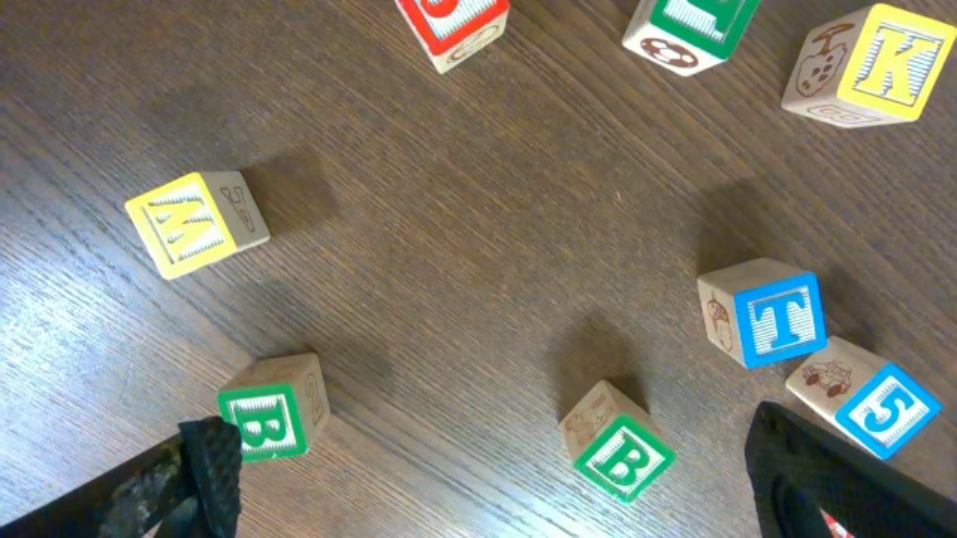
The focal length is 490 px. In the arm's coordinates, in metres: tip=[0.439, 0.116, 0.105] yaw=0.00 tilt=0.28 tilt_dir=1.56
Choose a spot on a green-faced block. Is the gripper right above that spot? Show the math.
Green-faced block: pixel (619, 453)
Going straight down, the gripper lands at: (475, 303)
Offset right in the image ≈ 0.056 m
Offset up in the image ≈ -0.051 m
Image right, in the arm's axes = (cos(yaw), sin(yaw)) = (cos(0.00), sin(0.00)) = (1.000, 0.000)
Image up, in the arm's axes = (-sin(yaw), cos(yaw)) = (0.000, 1.000)
Move = offset right * image right + offset up * image up = 0.056 * (1.000, 0.000) + (-0.051) * (0.000, 1.000) = (0.056, -0.051) m
Target = tip + move = (0.439, 0.116) + (0.056, -0.051) = (0.495, 0.065) m
Distance to move = sqrt(0.056^2 + (-0.051)^2) = 0.076 m
Lined up (within 0.02 m)? 0.076 >= 0.02, so no
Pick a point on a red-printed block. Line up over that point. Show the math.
Red-printed block: pixel (456, 24)
Going straight down, the gripper lands at: (475, 303)
Offset right in the image ≈ -0.007 m
Offset up in the image ≈ 0.100 m
Image right, in the arm's axes = (cos(yaw), sin(yaw)) = (cos(0.00), sin(0.00)) = (1.000, 0.000)
Image up, in the arm's axes = (-sin(yaw), cos(yaw)) = (0.000, 1.000)
Move = offset right * image right + offset up * image up = -0.007 * (1.000, 0.000) + 0.100 * (0.000, 1.000) = (-0.007, 0.100) m
Target = tip + move = (0.439, 0.116) + (-0.007, 0.100) = (0.432, 0.216) m
Distance to move = sqrt((-0.007)^2 + 0.100^2) = 0.100 m
Lined up before the move (within 0.02 m)? 0.100 >= 0.02, so no
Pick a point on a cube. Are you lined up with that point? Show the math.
Cube: pixel (198, 218)
Going straight down, the gripper lands at: (475, 303)
Offset right in the image ≈ -0.096 m
Offset up in the image ≈ 0.037 m
Image right, in the arm's axes = (cos(yaw), sin(yaw)) = (cos(0.00), sin(0.00)) = (1.000, 0.000)
Image up, in the arm's axes = (-sin(yaw), cos(yaw)) = (0.000, 1.000)
Move = offset right * image right + offset up * image up = -0.096 * (1.000, 0.000) + 0.037 * (0.000, 1.000) = (-0.096, 0.037) m
Target = tip + move = (0.439, 0.116) + (-0.096, 0.037) = (0.343, 0.153) m
Distance to move = sqrt((-0.096)^2 + 0.037^2) = 0.103 m
Lined up (within 0.02 m)? 0.103 >= 0.02, so no
